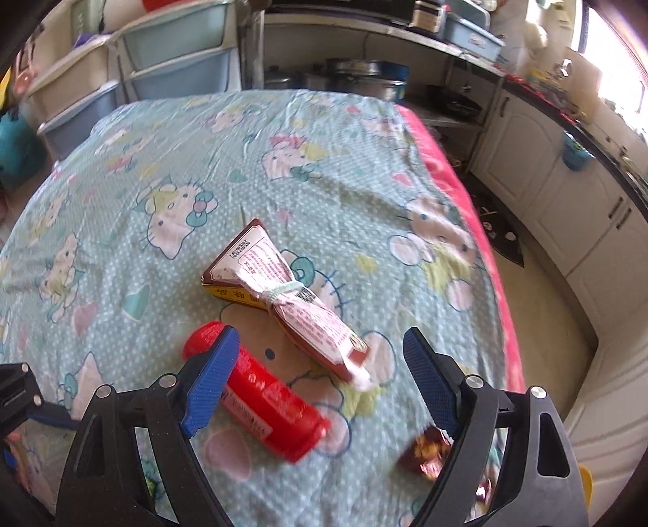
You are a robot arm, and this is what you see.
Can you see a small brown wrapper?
yes
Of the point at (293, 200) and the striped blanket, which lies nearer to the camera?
no striped blanket in view
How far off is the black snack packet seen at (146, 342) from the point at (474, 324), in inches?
black snack packet not visible
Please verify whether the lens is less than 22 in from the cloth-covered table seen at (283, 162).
yes
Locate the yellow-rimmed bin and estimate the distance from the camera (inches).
not in this picture
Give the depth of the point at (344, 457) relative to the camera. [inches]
4.4
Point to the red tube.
(267, 397)
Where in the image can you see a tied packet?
(279, 292)
